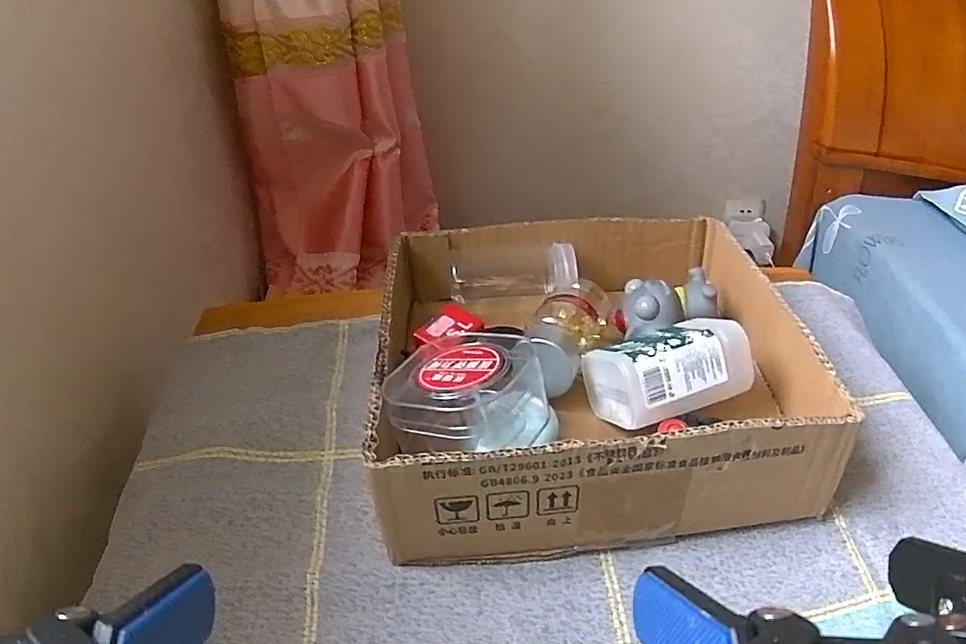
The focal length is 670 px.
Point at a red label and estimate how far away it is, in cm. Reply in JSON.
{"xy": [458, 368], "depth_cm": 32.8}
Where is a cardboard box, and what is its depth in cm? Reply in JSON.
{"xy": [602, 486], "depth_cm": 29.7}
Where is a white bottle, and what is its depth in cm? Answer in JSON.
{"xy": [692, 365], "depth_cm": 33.1}
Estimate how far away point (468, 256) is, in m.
0.48
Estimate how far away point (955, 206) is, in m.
0.79
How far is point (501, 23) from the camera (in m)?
0.94
